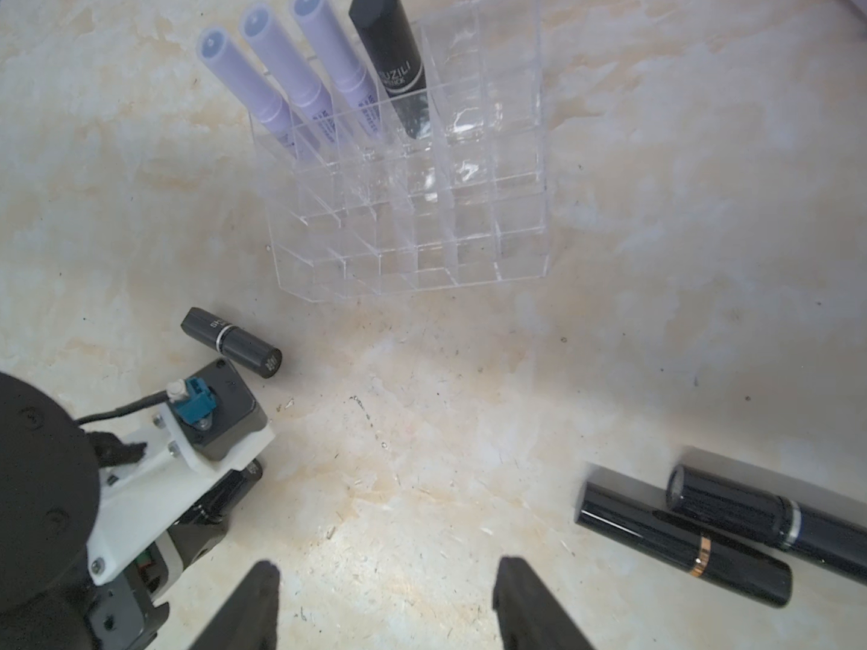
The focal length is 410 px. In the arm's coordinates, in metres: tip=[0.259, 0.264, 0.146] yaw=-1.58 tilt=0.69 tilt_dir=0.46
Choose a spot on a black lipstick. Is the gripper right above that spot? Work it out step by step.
Black lipstick: pixel (393, 58)
Going straight down, the gripper lands at: (475, 473)
Offset right in the picture: about -0.019 m
Offset up in the picture: about 0.173 m
Picture right, in the arm's axes = (cos(yaw), sin(yaw)) = (cos(-1.58), sin(-1.58)) = (-0.009, -1.000)
Picture up, in the arm's axes = (-sin(yaw), cos(yaw)) = (1.000, -0.009)
Move = offset right * picture right + offset up * picture up = -0.019 * (-0.009, -1.000) + 0.173 * (1.000, -0.009) = (0.173, 0.017) m
New position = tip + move = (0.259, 0.264) + (0.173, 0.017) = (0.432, 0.281) m
Distance to move = sqrt(0.173^2 + 0.017^2) = 0.174 m
Lined up (within 0.02 m)? 0.174 >= 0.02, so no
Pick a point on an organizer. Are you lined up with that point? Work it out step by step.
Organizer: pixel (439, 213)
Going straight down, the gripper lands at: (475, 473)
Offset right in the picture: about -0.016 m
Offset up in the picture: about 0.137 m
Picture right, in the arm's axes = (cos(yaw), sin(yaw)) = (cos(-1.58), sin(-1.58)) = (-0.009, -1.000)
Picture up, in the arm's axes = (-sin(yaw), cos(yaw)) = (1.000, -0.009)
Move = offset right * picture right + offset up * picture up = -0.016 * (-0.009, -1.000) + 0.137 * (1.000, -0.009) = (0.137, 0.015) m
New position = tip + move = (0.259, 0.264) + (0.137, 0.015) = (0.396, 0.279) m
Distance to move = sqrt(0.137^2 + 0.015^2) = 0.138 m
Lined up (within 0.02 m)? 0.138 >= 0.02, so no
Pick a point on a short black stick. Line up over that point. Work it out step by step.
Short black stick: pixel (233, 343)
Going straight down, the gripper lands at: (475, 473)
Offset right in the picture: about -0.148 m
Offset up in the picture: about 0.069 m
Picture right, in the arm's axes = (cos(yaw), sin(yaw)) = (cos(-1.58), sin(-1.58)) = (-0.009, -1.000)
Picture up, in the arm's axes = (-sin(yaw), cos(yaw)) = (1.000, -0.009)
Move = offset right * picture right + offset up * picture up = -0.148 * (-0.009, -1.000) + 0.069 * (1.000, -0.009) = (0.070, 0.147) m
New position = tip + move = (0.259, 0.264) + (0.070, 0.147) = (0.329, 0.411) m
Distance to move = sqrt(0.070^2 + 0.147^2) = 0.163 m
Lined up already (within 0.02 m)? 0.163 >= 0.02, so no
